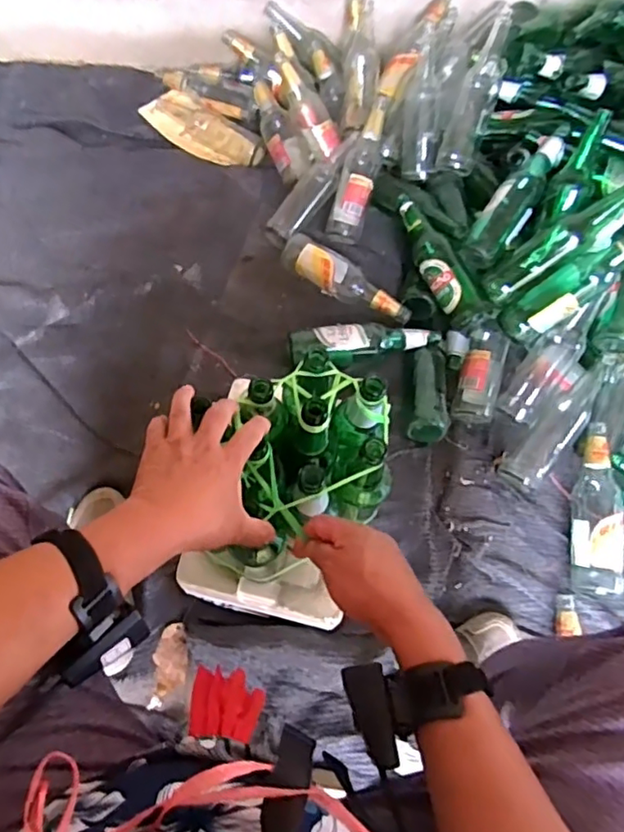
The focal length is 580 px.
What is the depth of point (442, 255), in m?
0.97
